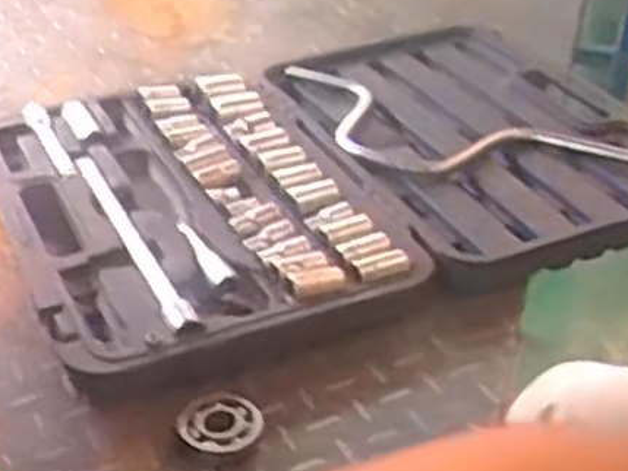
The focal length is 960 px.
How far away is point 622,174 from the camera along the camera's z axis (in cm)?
82.6

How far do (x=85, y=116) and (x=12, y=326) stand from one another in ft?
0.87

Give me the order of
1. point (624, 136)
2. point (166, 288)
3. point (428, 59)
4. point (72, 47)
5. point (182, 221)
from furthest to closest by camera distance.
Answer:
point (72, 47) > point (428, 59) > point (624, 136) > point (182, 221) > point (166, 288)

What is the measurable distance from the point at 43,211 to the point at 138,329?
0.591 feet

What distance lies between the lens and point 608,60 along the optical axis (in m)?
2.12

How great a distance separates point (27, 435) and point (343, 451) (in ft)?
0.67

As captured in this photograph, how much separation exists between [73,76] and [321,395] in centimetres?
59.4

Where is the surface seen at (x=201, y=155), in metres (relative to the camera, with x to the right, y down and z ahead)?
(-0.097, -0.068, 0.821)

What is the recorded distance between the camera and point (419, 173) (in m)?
0.83

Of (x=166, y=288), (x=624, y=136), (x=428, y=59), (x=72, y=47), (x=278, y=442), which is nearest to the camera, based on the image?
(x=278, y=442)

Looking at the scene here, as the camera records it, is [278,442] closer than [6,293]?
Yes

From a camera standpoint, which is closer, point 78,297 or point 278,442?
point 278,442

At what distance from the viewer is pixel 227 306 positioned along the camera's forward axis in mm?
683

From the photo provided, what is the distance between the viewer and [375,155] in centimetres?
85.6

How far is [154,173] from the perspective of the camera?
2.753ft

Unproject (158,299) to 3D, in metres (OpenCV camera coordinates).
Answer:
(-0.108, 0.044, 0.660)

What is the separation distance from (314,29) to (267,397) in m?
0.63

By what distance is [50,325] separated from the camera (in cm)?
65.7

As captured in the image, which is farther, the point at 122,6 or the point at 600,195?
the point at 122,6

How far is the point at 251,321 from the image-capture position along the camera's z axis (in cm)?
64.3

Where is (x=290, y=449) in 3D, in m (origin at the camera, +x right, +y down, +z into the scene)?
(-0.015, 0.134, 0.595)

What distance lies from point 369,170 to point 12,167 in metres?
0.31

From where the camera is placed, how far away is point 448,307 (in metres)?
0.72
